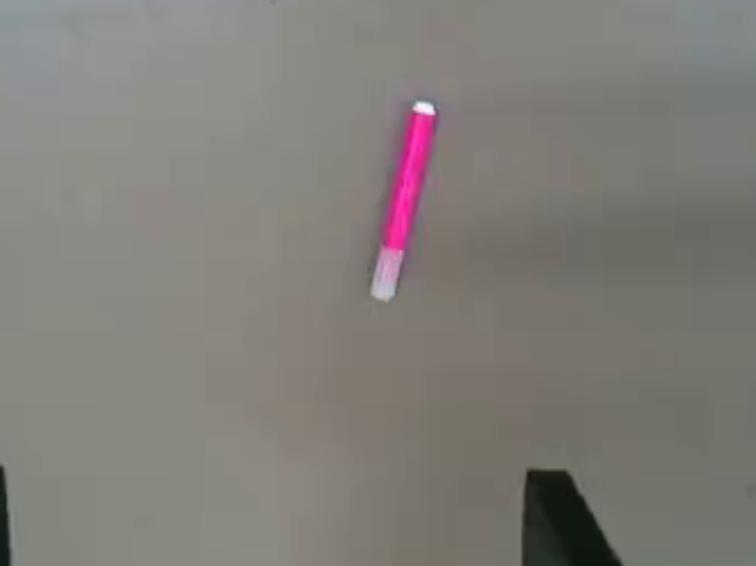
In a straight line, how far is the pink pen seen at 400,199 from the fingertips, in cm? Just the number. 41.6
